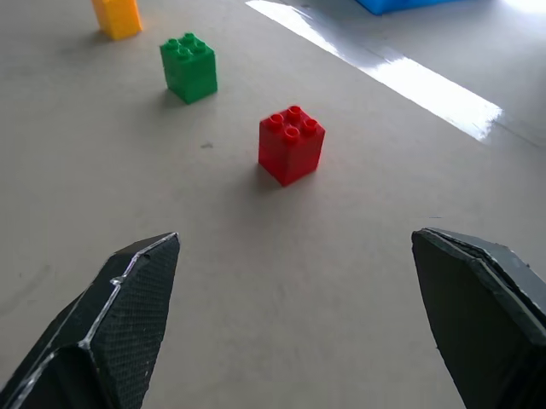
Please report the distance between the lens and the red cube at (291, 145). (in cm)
About 20.1 centimeters.

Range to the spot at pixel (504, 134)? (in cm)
Roughly 25.8 centimeters.

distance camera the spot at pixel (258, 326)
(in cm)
Looks like 16.7 centimeters.

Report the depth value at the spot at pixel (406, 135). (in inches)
About 9.9 inches.

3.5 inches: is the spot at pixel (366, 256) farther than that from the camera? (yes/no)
Yes

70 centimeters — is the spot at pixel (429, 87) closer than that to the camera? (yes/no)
Yes

